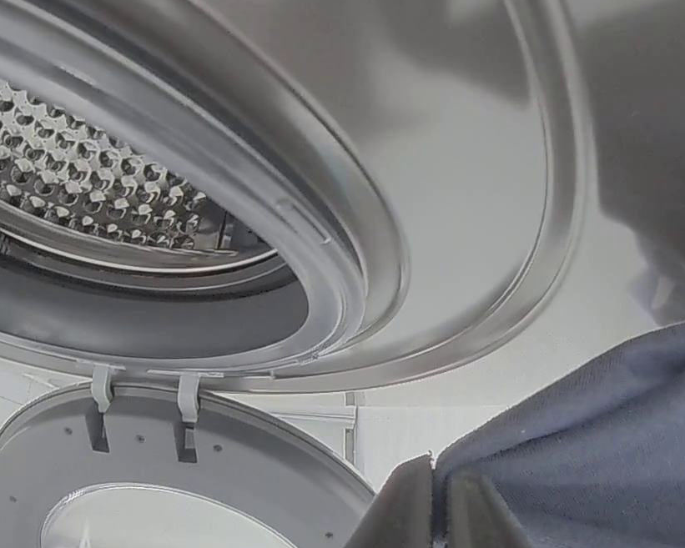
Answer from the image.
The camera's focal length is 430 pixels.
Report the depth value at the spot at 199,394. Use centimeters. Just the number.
35.4
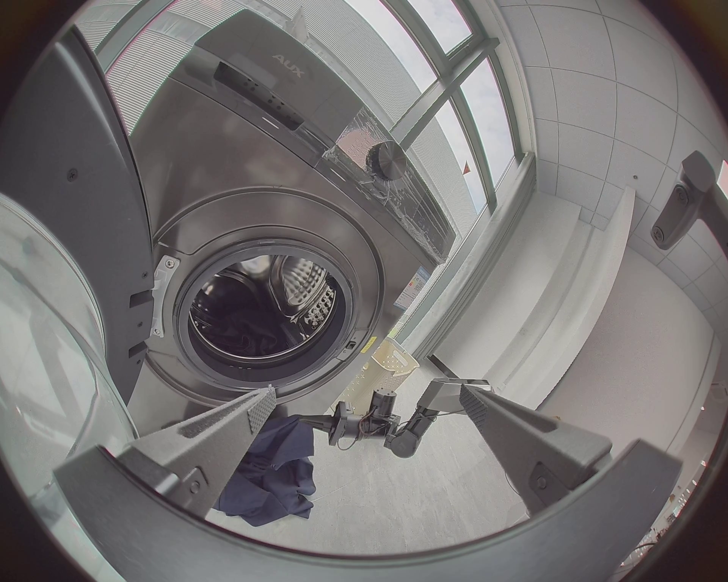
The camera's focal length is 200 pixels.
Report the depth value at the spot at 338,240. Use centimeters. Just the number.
30.1
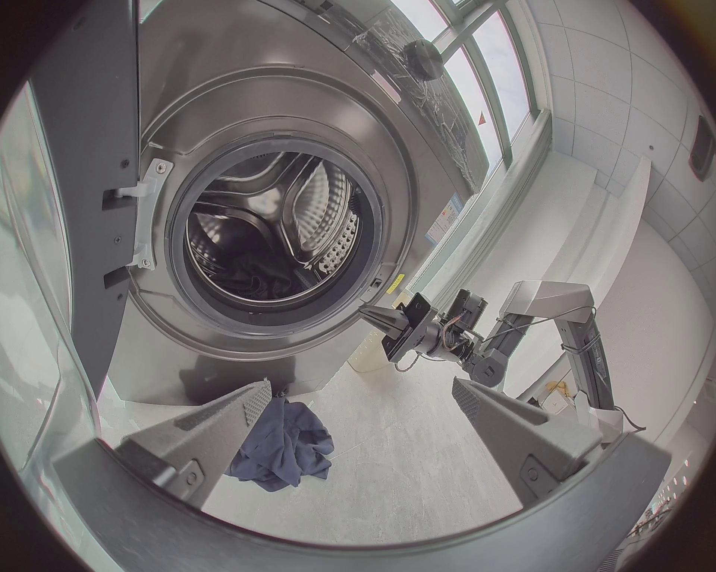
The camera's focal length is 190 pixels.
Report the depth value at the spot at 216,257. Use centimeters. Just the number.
44.1
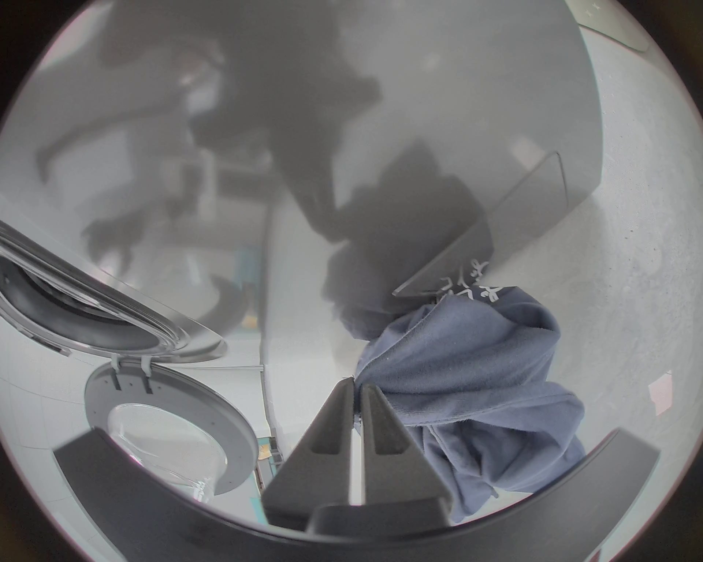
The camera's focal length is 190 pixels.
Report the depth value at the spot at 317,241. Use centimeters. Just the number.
7.4
